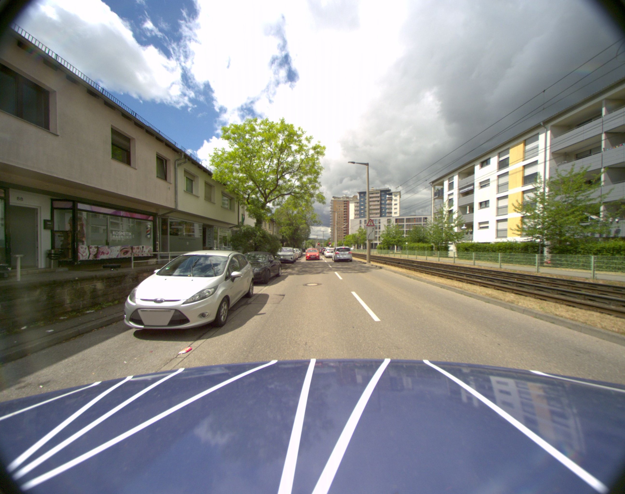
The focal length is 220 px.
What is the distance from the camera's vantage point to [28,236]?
23.9 ft

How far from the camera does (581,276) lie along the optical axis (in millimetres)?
11244

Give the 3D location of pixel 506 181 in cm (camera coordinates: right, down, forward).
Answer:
(2277, -795, 2594)

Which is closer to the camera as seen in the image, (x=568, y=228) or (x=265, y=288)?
(x=265, y=288)

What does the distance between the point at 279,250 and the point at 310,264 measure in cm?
498

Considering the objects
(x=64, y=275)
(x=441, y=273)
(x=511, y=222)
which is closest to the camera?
(x=64, y=275)

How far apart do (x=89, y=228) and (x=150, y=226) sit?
8.55ft

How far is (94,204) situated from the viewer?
8.18 metres

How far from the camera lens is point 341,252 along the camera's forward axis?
22.2 metres

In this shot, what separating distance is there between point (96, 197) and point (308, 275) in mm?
10071

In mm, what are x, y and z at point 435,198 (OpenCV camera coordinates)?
(23106, -9572, 41614)

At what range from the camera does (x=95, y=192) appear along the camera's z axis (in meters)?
7.73

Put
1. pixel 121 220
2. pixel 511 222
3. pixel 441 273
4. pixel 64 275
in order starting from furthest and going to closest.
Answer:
pixel 511 222, pixel 441 273, pixel 121 220, pixel 64 275

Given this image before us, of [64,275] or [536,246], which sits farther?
[536,246]

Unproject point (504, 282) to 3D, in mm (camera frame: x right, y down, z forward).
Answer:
(8503, 1467, 9798)

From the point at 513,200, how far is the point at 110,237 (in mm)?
35262

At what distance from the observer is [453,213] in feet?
97.7

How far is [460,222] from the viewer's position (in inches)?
1196

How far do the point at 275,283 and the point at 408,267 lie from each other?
34.9ft

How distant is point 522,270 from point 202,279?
17814 mm

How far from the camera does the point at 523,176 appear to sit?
23.7 metres

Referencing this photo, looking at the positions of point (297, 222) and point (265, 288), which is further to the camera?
point (297, 222)

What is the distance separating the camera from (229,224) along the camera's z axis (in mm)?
20308
